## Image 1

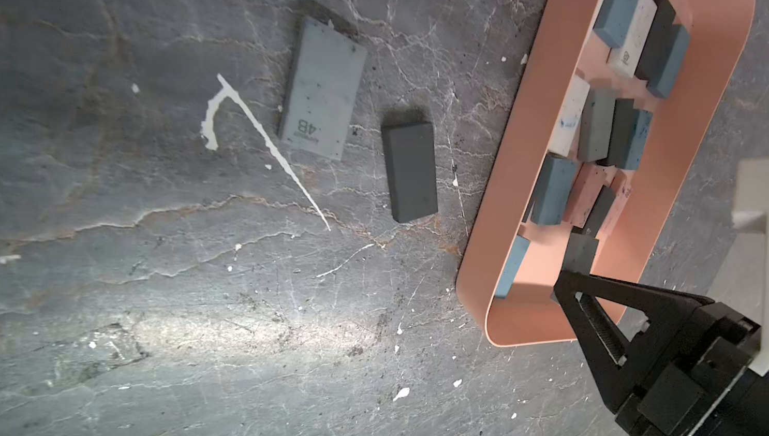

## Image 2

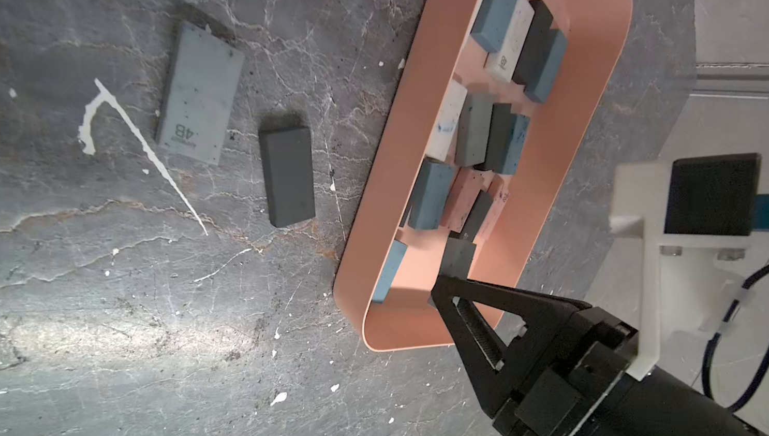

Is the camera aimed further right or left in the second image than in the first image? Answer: Right
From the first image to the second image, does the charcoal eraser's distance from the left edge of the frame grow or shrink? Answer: Shrink
